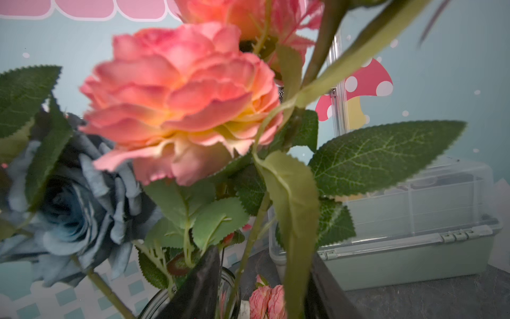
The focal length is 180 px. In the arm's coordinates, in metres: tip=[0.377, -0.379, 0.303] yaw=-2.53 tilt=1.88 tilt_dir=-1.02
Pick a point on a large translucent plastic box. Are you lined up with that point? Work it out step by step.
Large translucent plastic box: at (427, 225)
Spot straight below the gripper: (257, 255)
Error right in the image: about 0.279 m
Error up in the image: about 0.215 m
Image right, in the arm's axes = (cos(yaw), sin(yaw)) = (cos(-2.53), sin(-2.53)) = (-0.819, -0.574)
Image up, in the arm's axes = (-sin(yaw), cos(yaw)) = (0.574, -0.819)
Move = error right * image right + error up * image up = 0.279 * (-0.819, -0.574) + 0.215 * (0.574, -0.819) = (-0.105, -0.336) m
New position = tip + move = (0.377, -0.379) + (-0.105, -0.336) = (0.272, -0.715) m
Distance to move = sqrt((-0.105)^2 + (-0.336)^2) = 0.352 m
Lined up (within 0.02 m)? 0.352 >= 0.02, so no
